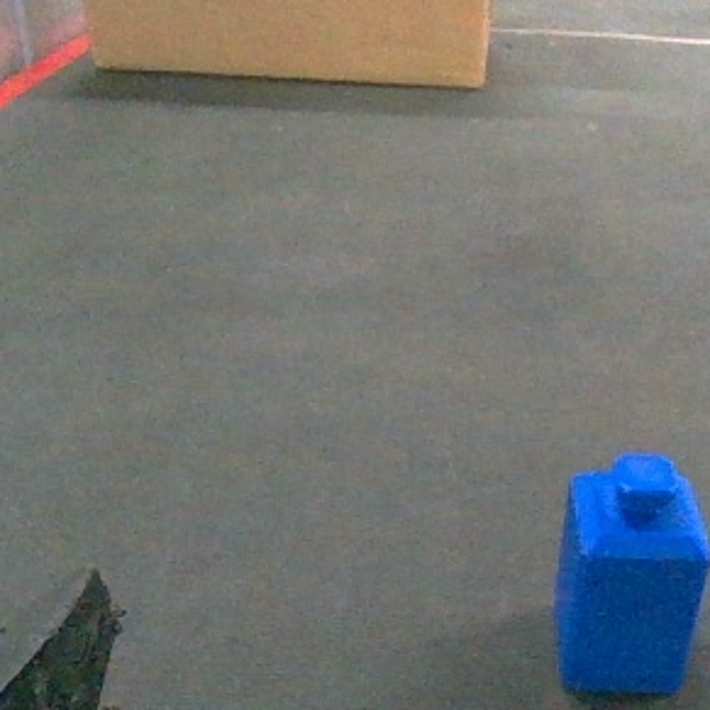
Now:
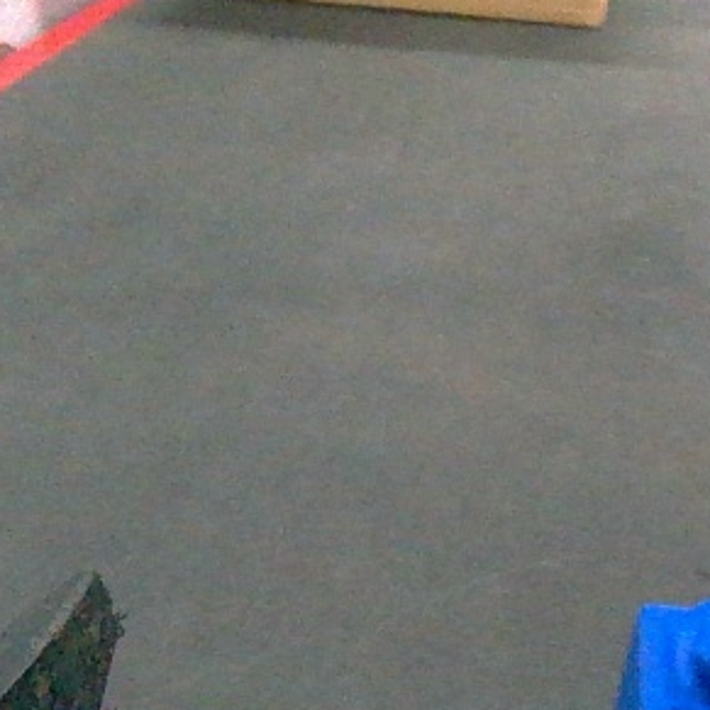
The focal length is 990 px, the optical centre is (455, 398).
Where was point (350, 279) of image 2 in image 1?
[283, 293]
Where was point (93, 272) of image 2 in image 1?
[45, 298]
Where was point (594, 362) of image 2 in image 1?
[506, 344]
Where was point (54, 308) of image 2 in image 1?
[13, 329]
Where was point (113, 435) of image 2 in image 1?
[87, 422]
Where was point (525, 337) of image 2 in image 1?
[445, 329]
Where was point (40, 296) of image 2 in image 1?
out of view
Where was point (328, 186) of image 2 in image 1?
[252, 222]
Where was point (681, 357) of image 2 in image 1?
[581, 337]
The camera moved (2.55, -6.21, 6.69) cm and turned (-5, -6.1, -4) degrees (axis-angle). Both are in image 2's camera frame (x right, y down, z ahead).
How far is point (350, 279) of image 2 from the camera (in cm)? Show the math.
Match in image 1: (283, 293)
Lens distortion: small
Without the rotation = (283, 293) rotated by (5, 6.1, 4) degrees = (399, 198)
Parallax in y = 198 - 279 = -81 px
Pixels from centre = 198 - 398 = -200 px
Depth = (focal length * move down - pixels from centre * move ahead) / parallax = (990 * (-6.21) - (-200) * 6.69) / (-81) = (-6147.9 - (-1338)) / (-81) = -4809.9 / (-81) = 59.4 cm
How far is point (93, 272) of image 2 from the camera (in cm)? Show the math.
Match in image 1: (45, 298)
Lens distortion: small
Without the rotation = (45, 298) rotated by (5, 6.1, 4) degrees = (170, 191)
Parallax in y = 191 - 272 = -81 px
Pixels from centre = 191 - 398 = -207 px
Depth = (focal length * move down - pixels from centre * move ahead) / parallax = (990 * (-6.21) - (-207) * 6.69) / (-81) = (-6147.9 - (-1384.83)) / (-81) = -4763.07 / (-81) = 58.8 cm
